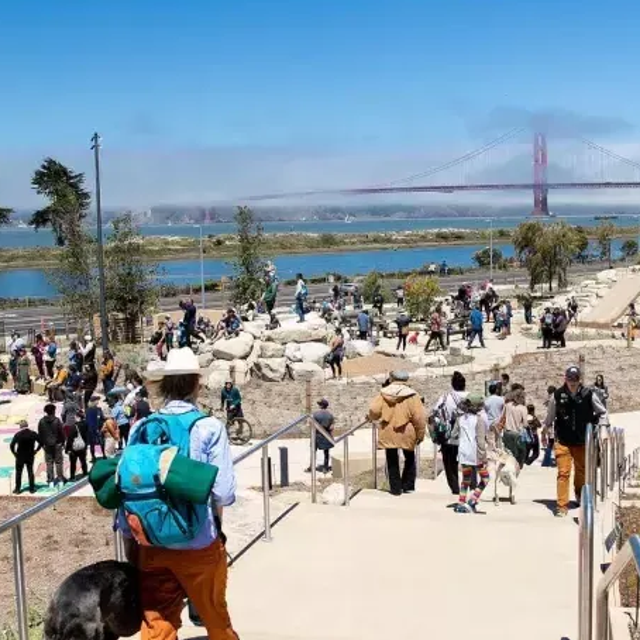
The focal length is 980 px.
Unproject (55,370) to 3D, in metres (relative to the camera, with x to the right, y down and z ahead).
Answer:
(-6.42, 1.22, 23.96)

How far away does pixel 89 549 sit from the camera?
9534mm

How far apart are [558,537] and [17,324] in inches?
1359

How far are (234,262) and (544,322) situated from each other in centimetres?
1345

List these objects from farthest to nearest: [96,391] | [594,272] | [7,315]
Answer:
[594,272]
[7,315]
[96,391]

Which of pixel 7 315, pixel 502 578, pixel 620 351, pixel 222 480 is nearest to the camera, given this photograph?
pixel 222 480

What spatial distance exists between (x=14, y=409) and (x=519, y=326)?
1684cm

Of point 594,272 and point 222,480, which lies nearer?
point 222,480

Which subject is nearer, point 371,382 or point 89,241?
point 371,382

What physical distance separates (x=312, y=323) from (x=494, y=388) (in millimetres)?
15338

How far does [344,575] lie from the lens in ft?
18.9

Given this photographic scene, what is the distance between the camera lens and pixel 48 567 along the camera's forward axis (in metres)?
8.95

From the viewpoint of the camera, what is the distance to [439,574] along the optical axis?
5.83 metres

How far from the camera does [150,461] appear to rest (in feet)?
12.3

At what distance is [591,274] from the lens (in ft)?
178

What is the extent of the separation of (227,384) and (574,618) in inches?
472

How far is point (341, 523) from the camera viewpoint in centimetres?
695

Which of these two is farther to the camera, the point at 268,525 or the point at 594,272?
the point at 594,272

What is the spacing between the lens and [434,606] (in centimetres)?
530

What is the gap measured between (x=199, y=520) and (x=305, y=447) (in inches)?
490

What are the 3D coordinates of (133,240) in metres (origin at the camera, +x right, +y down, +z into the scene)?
(-5.99, -2.55, 31.56)

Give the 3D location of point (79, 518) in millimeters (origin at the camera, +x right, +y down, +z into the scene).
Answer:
(-2433, 2008, 9973)

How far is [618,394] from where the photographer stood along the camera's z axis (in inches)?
773
